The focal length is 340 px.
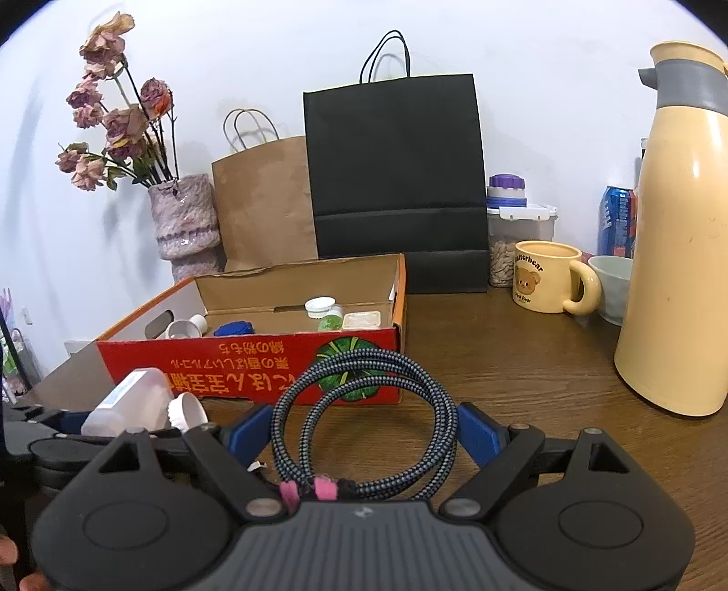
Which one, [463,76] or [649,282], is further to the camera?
[463,76]

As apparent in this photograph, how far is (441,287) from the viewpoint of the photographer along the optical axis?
489 mm

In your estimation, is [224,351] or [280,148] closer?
[224,351]

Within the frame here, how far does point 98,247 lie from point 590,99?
1.230 m

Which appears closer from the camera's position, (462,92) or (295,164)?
(462,92)

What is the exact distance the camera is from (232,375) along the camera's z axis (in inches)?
10.84

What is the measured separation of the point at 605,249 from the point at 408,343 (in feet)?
1.426

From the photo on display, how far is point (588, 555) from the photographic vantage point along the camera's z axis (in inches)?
1.44

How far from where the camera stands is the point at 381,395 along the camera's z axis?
0.881 ft

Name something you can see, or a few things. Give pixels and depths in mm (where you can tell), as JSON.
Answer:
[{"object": "mug", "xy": [546, 282], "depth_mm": 378}, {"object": "wooden table", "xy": [523, 387], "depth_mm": 271}, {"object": "braided cable", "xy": [391, 489]}, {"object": "bottle", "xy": [132, 400], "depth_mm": 202}, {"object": "cream flask", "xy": [683, 250]}]

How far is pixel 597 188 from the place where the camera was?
0.472m

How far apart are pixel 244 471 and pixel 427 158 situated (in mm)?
455

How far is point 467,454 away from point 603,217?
0.535 meters

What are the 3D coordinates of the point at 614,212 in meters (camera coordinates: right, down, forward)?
(0.430, -0.201, 0.441)

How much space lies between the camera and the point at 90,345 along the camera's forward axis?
1.550 ft

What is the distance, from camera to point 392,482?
4.39 inches

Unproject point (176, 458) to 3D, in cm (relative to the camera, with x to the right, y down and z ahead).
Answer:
(-5.1, 3.5, 7.6)

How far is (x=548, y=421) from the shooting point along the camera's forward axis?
0.227m
